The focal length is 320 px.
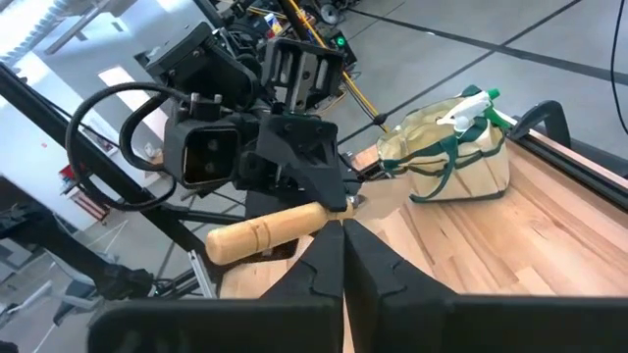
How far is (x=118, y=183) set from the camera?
0.67 metres

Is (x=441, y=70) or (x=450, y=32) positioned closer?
(x=441, y=70)

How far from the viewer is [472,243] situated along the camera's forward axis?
49.4 centimetres

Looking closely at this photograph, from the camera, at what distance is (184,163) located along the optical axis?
8.79 inches

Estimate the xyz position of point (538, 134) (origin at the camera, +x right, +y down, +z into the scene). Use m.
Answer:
(0.403, -0.077, 0.558)

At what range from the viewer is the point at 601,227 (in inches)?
16.07

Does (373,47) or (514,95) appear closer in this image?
(514,95)

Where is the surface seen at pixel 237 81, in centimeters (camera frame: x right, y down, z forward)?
(-6.4, -8.5, 27.9)

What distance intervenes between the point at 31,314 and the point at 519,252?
491.5cm

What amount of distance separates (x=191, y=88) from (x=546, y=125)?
613mm

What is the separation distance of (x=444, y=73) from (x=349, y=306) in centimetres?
313.2

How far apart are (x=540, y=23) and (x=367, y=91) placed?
1.58 meters

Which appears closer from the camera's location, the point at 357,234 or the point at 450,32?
the point at 357,234

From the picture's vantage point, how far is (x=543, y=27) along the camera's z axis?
2478 mm

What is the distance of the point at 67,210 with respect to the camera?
494.1cm

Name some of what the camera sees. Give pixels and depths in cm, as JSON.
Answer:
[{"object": "gardening bag", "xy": [446, 152], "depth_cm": 48.3}]

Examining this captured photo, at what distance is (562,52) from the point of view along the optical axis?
2119 millimetres

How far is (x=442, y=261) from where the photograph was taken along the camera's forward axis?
0.50m
